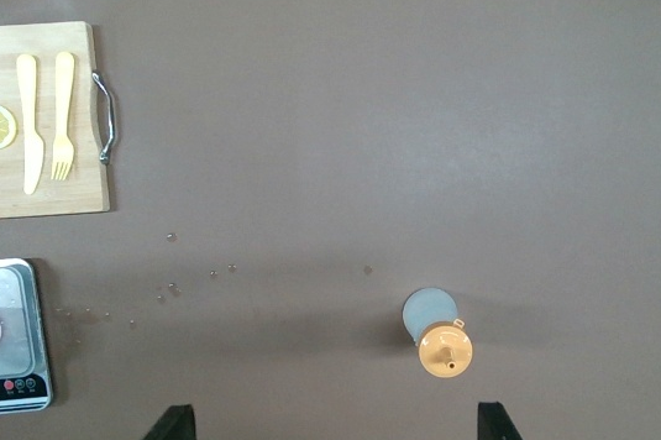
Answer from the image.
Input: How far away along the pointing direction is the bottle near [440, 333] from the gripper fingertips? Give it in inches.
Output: 11 in
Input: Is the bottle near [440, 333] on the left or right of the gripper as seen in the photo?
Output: right
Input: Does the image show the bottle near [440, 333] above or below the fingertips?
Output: above
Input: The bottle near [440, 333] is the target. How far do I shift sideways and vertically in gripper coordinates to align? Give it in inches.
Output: right: 3 in, then down: 3 in
